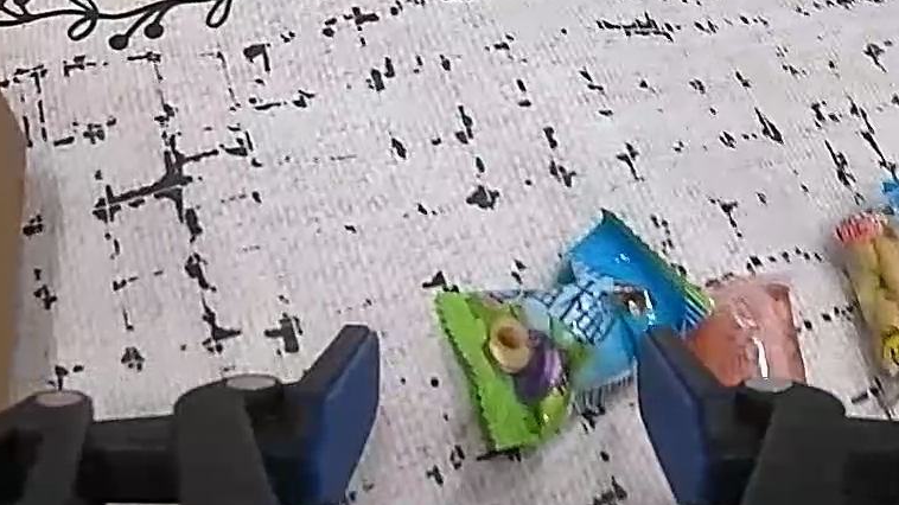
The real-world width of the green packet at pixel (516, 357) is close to 2.6 centimetres.
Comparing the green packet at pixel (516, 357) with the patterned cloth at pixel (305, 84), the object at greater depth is the patterned cloth.
